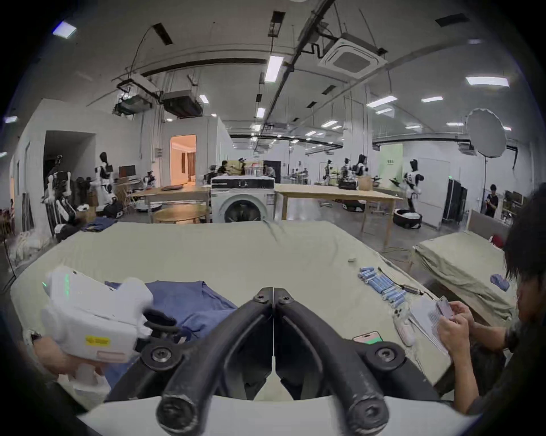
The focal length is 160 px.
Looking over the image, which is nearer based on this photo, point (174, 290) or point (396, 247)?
point (174, 290)

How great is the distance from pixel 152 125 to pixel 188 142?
1684 millimetres

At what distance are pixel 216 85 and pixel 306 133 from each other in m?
5.122

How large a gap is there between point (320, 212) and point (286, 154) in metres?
4.644

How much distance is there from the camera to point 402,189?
2.899m

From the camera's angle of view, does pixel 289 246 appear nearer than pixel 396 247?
Yes

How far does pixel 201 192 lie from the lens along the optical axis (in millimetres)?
1411

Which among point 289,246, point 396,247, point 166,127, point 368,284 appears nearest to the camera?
point 368,284

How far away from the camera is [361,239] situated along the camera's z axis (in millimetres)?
2254

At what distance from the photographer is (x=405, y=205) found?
127.34 inches

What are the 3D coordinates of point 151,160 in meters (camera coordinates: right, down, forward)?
(-4.380, -2.095, 4.516)

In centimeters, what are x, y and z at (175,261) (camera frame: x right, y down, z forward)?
(-39.0, 17.4, 55.4)

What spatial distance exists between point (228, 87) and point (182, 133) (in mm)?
3369

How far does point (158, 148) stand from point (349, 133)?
7.521m

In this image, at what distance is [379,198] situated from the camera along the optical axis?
1625mm

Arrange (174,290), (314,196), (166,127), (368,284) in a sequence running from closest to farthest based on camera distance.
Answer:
(174,290) < (368,284) < (314,196) < (166,127)

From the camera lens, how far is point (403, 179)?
288.8cm

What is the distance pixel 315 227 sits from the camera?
1.007 meters

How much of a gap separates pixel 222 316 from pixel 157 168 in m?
6.647

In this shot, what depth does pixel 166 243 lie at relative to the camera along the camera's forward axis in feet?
2.287

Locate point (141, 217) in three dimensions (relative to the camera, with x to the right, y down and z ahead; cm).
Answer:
(-281.9, -2.1, 273.5)

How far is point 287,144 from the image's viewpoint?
7.360 metres
